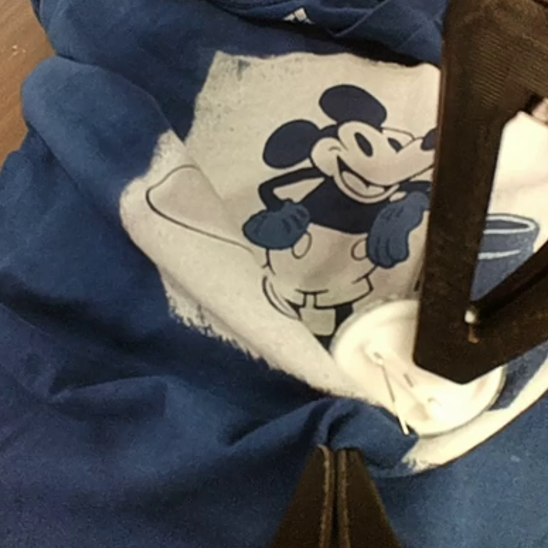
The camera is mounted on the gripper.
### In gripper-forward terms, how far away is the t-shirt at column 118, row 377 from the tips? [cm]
Moving straight along its axis, the tool tip reaches the level of the t-shirt at column 118, row 377 after 4.4 centimetres.

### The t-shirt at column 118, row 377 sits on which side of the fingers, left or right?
Aligning the TCP with the t-shirt at column 118, row 377 requires a shift to the left.

